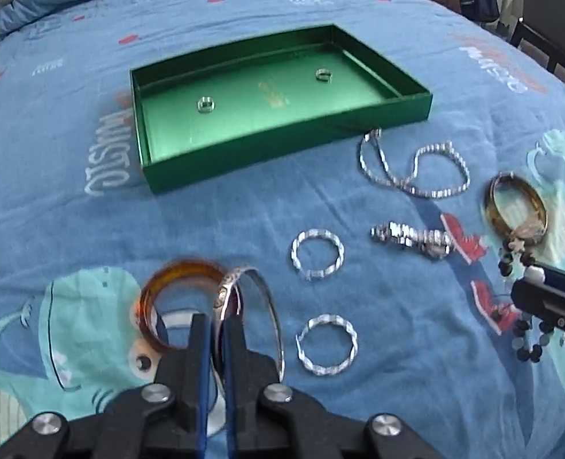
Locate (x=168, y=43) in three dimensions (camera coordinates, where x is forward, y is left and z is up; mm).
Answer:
(523, 183, 323)

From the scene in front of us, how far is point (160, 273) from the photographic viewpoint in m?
0.247

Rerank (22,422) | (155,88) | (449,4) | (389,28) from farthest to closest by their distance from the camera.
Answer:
1. (449,4)
2. (389,28)
3. (155,88)
4. (22,422)

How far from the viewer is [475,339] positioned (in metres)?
0.219

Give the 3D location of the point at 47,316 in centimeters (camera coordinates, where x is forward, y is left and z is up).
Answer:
(23.2, 18.7, -7.2)

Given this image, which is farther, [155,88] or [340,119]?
[155,88]

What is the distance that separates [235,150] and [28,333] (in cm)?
23.6

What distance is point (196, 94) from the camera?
1.305 feet

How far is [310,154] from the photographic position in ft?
1.053

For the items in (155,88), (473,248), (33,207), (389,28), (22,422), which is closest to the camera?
(22,422)

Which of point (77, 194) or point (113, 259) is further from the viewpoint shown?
point (77, 194)

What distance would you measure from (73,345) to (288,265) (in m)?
0.174

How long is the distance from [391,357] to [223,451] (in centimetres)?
12.4

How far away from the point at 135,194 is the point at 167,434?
0.883 feet

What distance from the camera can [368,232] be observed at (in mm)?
272

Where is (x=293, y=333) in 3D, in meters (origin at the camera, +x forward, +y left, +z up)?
(0.232, -0.009, -0.070)

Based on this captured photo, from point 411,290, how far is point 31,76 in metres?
0.748

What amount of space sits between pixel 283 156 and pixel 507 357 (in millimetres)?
256

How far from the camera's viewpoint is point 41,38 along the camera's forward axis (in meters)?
0.709

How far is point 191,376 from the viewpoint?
86mm

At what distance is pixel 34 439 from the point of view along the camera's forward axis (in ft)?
0.163

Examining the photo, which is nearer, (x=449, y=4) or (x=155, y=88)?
(x=155, y=88)

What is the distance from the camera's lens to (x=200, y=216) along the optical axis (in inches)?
11.25
